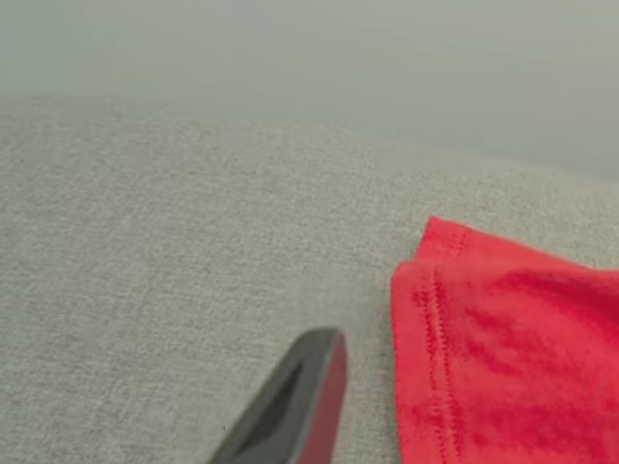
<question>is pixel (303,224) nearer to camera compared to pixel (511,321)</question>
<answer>no</answer>
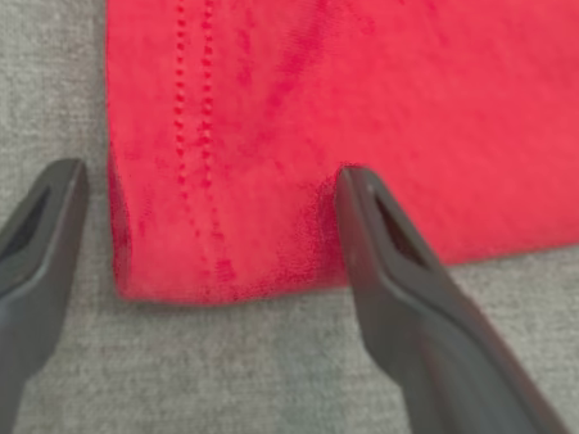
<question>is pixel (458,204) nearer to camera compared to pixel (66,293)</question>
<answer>no</answer>
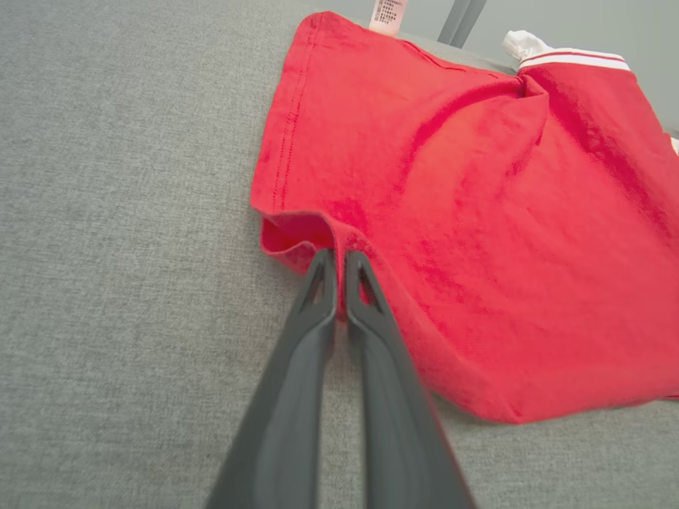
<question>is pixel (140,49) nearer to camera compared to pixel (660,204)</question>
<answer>yes</answer>
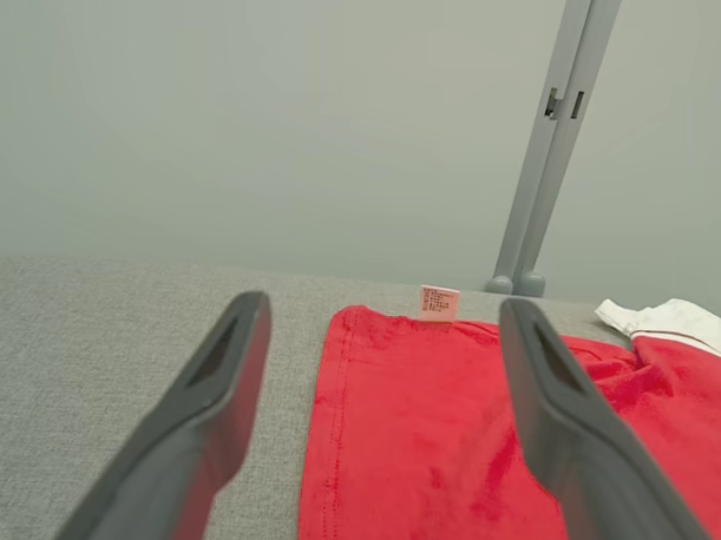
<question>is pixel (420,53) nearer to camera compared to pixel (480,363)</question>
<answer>no</answer>
